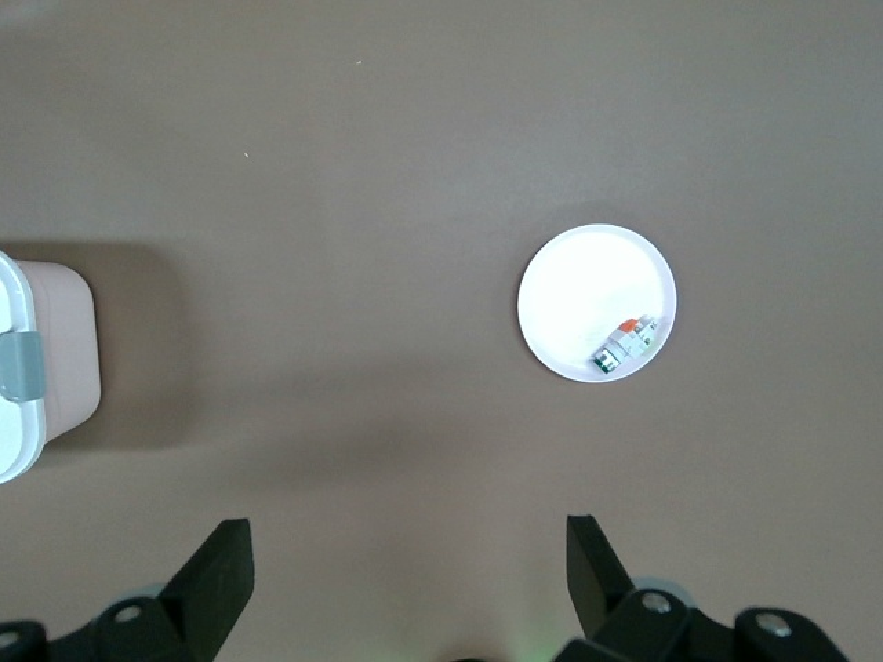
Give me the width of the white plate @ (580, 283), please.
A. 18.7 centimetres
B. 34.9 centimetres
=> A. 18.7 centimetres
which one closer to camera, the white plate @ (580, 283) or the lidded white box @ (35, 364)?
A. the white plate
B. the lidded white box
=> B. the lidded white box
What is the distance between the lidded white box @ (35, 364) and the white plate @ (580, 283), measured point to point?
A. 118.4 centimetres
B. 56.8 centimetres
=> B. 56.8 centimetres
